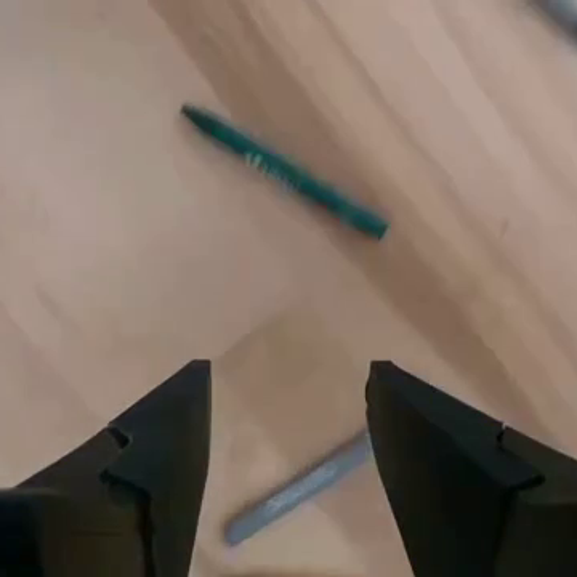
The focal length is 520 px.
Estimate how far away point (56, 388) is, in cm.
19.5
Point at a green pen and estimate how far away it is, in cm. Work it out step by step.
Pixel: (262, 159)
Edges: (181, 109), (384, 231)
Span in pixels = √((384 - 181)² + (231 - 109)²) = 237 px
Actual span ≈ 8.8 cm
Distance = focal length × actual span / span in pixels = 520 × 8.8 / 237 = 19.3 cm
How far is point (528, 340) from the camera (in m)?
0.21
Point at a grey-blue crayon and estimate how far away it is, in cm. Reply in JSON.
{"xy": [348, 457], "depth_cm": 20.4}
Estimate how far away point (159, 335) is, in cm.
19.7
